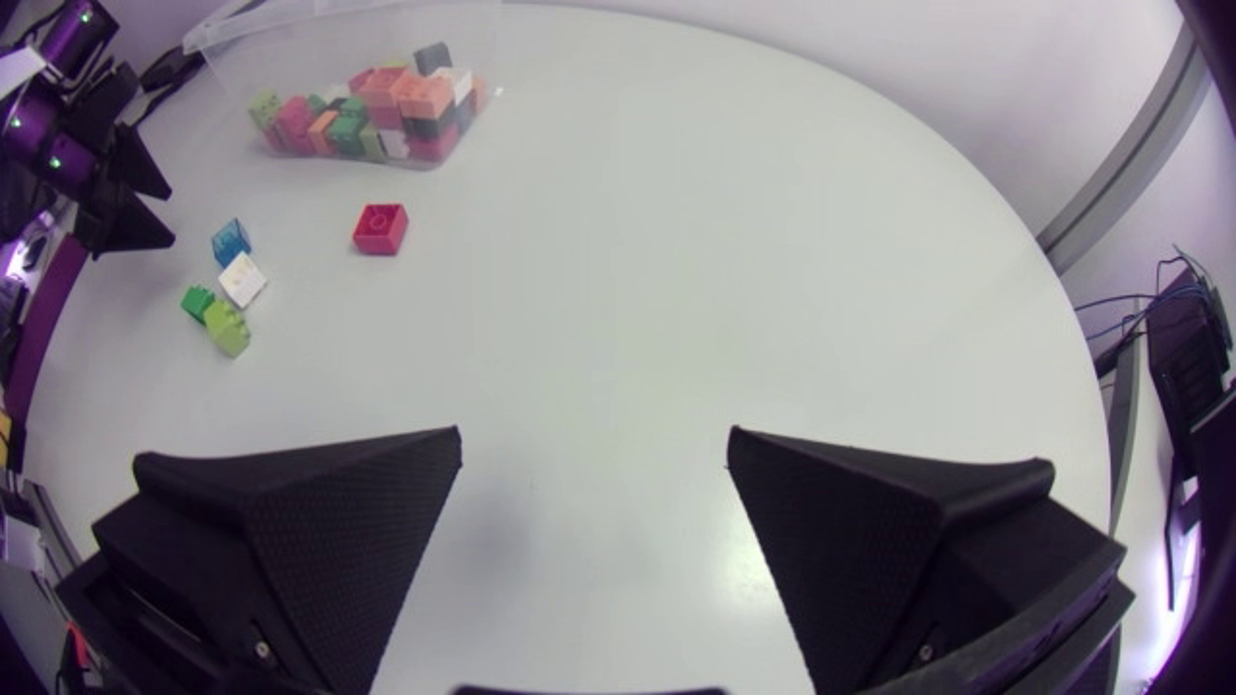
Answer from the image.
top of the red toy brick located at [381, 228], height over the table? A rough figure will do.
2 cm
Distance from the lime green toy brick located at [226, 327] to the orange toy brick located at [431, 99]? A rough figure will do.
22 cm
